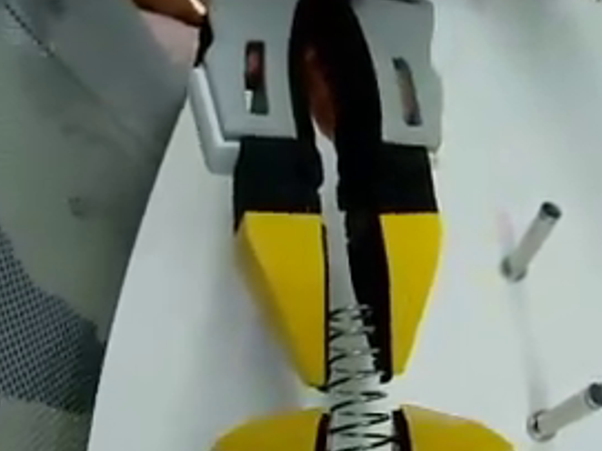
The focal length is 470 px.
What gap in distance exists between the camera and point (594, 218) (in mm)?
278

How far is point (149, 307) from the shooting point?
24.3 cm

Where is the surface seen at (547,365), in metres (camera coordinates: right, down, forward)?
(0.130, 0.077, 0.219)

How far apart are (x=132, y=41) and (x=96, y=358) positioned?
0.212m

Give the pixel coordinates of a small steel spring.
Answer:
(358, 387)

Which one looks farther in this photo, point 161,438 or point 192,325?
point 192,325

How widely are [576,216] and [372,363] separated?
0.227 metres

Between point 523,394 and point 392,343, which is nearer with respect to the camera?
point 392,343

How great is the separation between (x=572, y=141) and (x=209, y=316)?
0.297 m

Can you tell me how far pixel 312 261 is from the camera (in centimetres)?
12.3

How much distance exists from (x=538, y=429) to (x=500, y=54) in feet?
1.110

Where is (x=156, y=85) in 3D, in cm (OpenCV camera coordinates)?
(-10.8, -10.1, 32.5)

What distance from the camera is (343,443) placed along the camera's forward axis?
113mm

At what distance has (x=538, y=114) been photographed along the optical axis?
341 mm

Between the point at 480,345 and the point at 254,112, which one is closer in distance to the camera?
the point at 254,112

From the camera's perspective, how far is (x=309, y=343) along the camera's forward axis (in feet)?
0.389

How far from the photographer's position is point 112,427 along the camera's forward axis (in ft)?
0.668

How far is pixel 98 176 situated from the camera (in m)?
0.274
